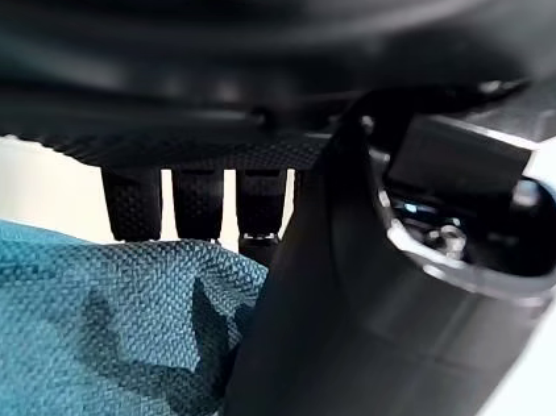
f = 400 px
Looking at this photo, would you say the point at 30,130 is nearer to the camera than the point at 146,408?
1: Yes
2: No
1
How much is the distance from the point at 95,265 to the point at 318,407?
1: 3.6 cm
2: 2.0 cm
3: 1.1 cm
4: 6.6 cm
4
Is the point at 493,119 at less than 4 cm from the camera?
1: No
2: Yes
1
